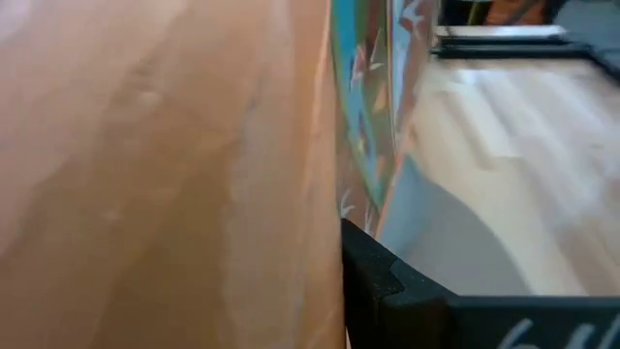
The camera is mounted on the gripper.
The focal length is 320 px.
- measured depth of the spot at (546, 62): 25 inches
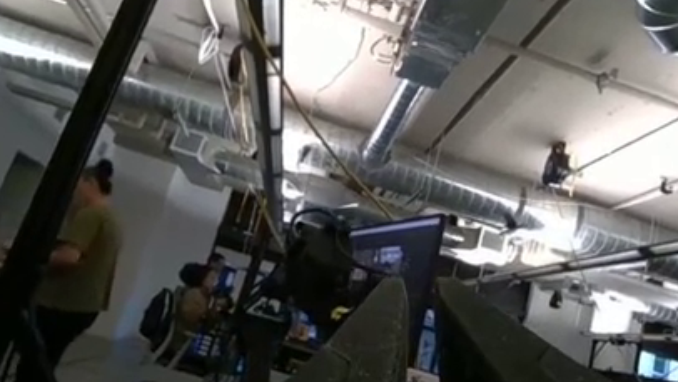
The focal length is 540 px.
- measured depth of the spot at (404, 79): 119 inches
